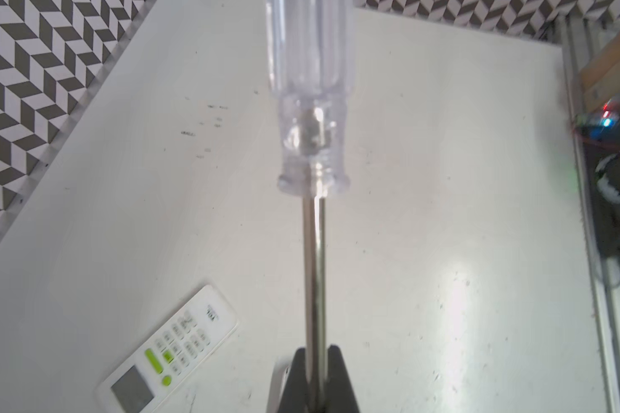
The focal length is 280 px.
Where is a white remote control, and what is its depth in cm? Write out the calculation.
Position in the image: (150, 374)
Endpoints: (147, 339), (185, 378)
Span in pixels = √((185 − 147)² + (378 − 339)²) = 54 px
Physical span ≈ 5.5 cm
Depth = focal length × physical span / span in pixels = 280 × 5.5 / 54 = 28.5 cm
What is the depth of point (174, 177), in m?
0.38
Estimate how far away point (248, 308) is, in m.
0.32
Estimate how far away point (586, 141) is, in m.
0.40
